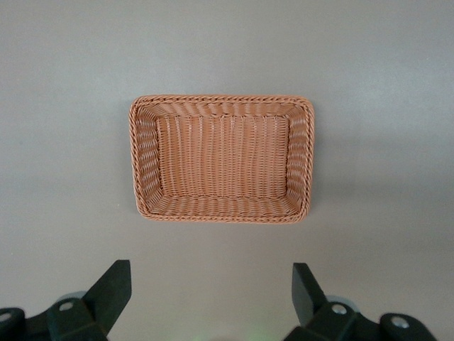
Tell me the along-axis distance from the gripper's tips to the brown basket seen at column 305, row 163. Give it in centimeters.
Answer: around 36.3 centimeters
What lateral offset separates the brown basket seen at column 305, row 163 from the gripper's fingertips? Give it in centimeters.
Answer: 15.4 centimeters to the right
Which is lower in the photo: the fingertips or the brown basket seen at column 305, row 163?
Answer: the fingertips
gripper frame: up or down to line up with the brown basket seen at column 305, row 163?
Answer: up
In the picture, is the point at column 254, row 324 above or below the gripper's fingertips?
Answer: below
